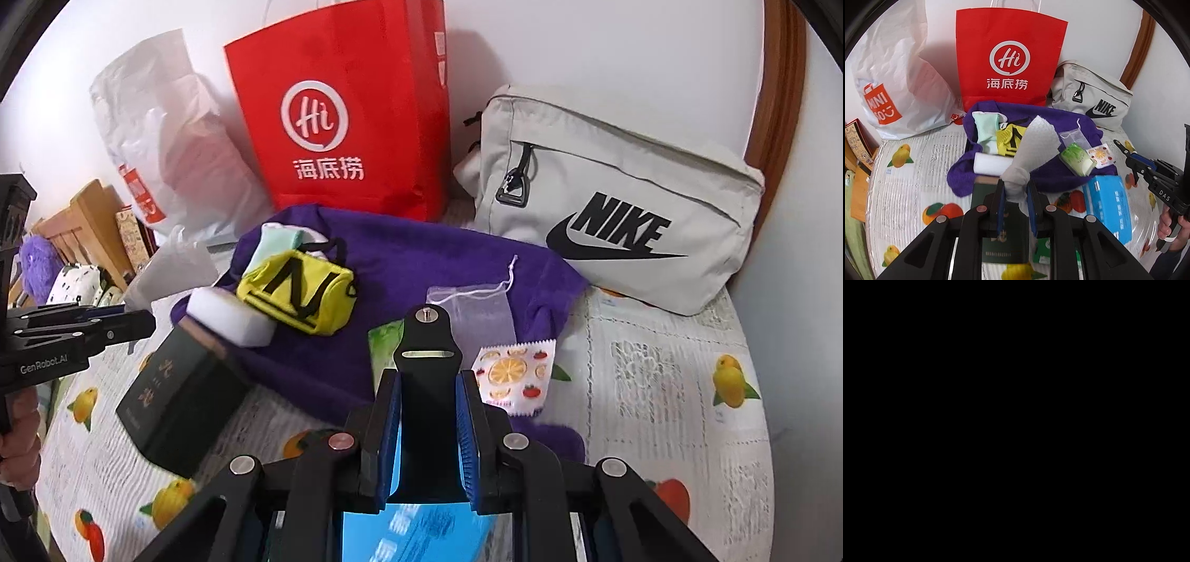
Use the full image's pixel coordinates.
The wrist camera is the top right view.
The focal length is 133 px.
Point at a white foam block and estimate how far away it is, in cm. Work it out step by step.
Pixel: (991, 165)
Edge pixels: (991, 175), (994, 154)
Size in the image = √((994 − 991)² + (175 − 154)²) = 21 px
Physical size ≈ 3.1 cm
Distance from the camera = focal length × physical size / size in the image = 133 × 3.1 / 21 = 19.6 cm
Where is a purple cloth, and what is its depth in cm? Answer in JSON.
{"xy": [1052, 172], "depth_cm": 26.6}
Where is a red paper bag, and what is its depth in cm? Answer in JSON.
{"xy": [1009, 60], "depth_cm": 23.3}
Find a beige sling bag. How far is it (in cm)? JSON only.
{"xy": [1092, 97], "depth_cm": 32.3}
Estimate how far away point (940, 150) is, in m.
0.259
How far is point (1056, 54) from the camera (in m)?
0.228
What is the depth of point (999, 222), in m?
0.075
